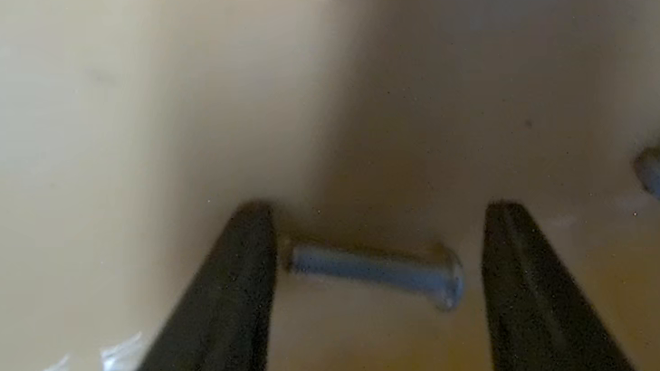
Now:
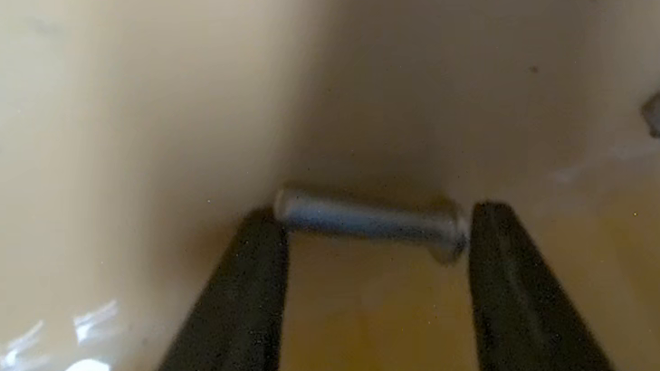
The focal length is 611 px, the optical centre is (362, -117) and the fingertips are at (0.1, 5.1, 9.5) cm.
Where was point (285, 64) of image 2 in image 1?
[313, 116]
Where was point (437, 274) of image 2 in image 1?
[437, 321]
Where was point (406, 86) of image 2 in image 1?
[411, 144]
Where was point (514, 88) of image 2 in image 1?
[508, 146]
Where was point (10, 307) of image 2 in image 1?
[45, 340]
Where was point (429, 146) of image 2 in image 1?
[431, 196]
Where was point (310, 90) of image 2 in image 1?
[328, 147]
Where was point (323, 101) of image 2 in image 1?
[339, 157]
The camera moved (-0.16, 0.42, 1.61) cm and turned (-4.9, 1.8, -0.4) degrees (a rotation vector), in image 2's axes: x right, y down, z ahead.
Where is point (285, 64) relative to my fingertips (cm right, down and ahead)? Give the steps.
Same point in image 1: (313, 116)
Lens distortion: small
With the camera's turn undone = (313, 116) rotated by (4.9, -1.8, 0.4) degrees = (294, 58)
Shift in x = 294 - 285 = 9 px, too small to triangulate
Estimated depth ≈ 7.8 cm
Right of the camera = (x - centre x) · depth / focal length = (285 - 362) · 7.8 / 611 = -1.0 cm
Down from the camera = (y - centre y) · depth / focal length = (64 - (-117)) · 7.8 / 611 = 2.3 cm
Offset = (right, down, depth) - fingertips = (-1.0, 2.3, 7.8) - (0.1, 5.1, 9.5) = (-1.1, -2.8, -1.7) cm
Between the fingers? no
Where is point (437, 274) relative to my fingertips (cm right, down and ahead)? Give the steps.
Same point in image 1: (437, 321)
Lens distortion: small, but non-square pixels can throw off triangulation
Estimated depth ≈ 10.0 cm
Right of the camera ≈ 1.2 cm
Down from the camera ≈ 6.0 cm
Offset = (right, down, depth) - fingertips = (1.2, 6.0, 10.0) - (0.1, 5.1, 9.5) = (1.1, 0.9, 0.5) cm
Between the fingers? yes
